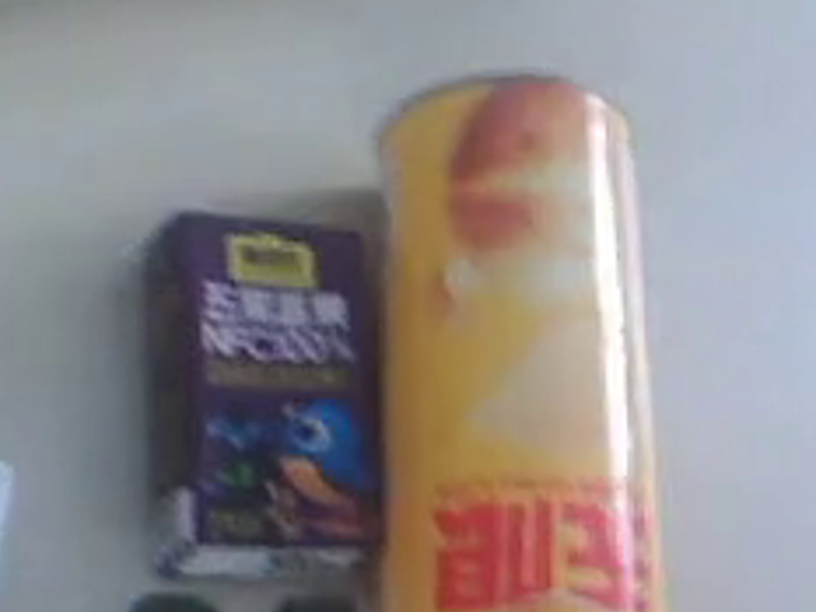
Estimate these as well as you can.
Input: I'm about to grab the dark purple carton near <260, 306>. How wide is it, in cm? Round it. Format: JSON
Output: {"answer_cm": 5}
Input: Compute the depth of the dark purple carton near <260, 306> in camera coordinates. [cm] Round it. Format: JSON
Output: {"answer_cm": 41}
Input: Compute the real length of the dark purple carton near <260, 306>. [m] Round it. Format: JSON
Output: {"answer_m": 0.09}
